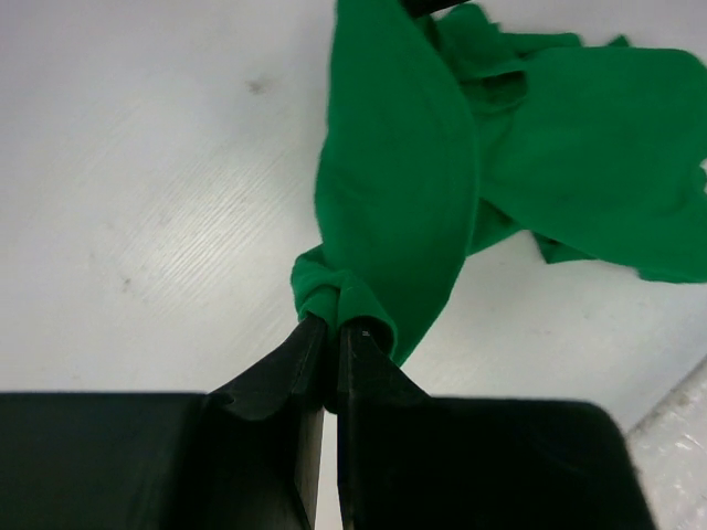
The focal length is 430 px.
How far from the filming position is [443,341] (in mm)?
372

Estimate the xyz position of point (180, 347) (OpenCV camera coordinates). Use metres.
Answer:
(-0.144, 0.064, 0.366)

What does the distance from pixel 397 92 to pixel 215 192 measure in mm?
183

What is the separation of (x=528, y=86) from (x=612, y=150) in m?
0.071

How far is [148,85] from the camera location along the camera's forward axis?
34.0cm

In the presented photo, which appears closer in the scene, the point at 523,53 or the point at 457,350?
the point at 523,53

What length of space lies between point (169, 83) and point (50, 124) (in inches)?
4.01

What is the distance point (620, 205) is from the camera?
29.2 centimetres

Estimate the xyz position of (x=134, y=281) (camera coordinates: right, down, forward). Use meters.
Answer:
(-0.180, 0.008, 0.358)

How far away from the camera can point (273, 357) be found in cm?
10.0

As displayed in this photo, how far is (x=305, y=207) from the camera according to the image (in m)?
0.355

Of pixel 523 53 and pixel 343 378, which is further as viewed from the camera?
pixel 523 53

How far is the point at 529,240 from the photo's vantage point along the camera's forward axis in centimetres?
36.3

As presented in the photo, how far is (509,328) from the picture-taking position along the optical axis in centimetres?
37.2

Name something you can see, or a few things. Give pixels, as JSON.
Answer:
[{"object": "shirt", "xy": [387, 210]}]

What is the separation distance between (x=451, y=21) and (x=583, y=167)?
5.64 inches

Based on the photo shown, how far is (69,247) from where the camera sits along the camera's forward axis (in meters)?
0.354

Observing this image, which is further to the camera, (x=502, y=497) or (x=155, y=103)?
(x=155, y=103)
